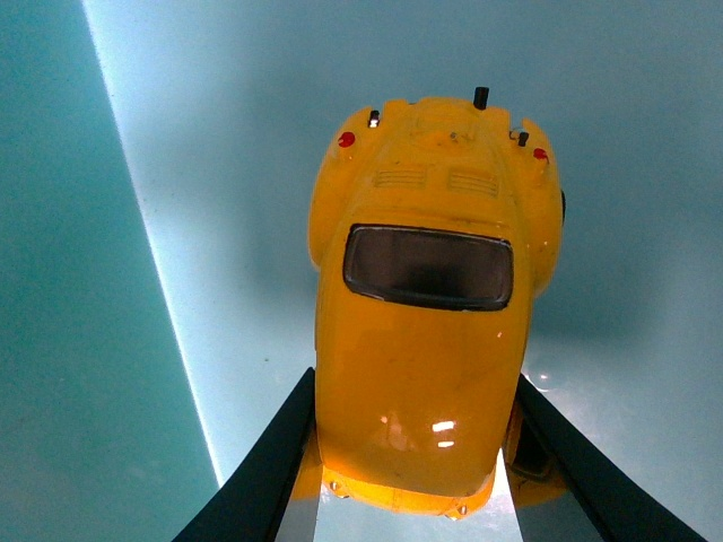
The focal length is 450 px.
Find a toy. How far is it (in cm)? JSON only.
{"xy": [428, 326], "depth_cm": 7.2}
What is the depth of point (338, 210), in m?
0.084
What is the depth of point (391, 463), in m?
0.078
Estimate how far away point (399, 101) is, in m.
0.088
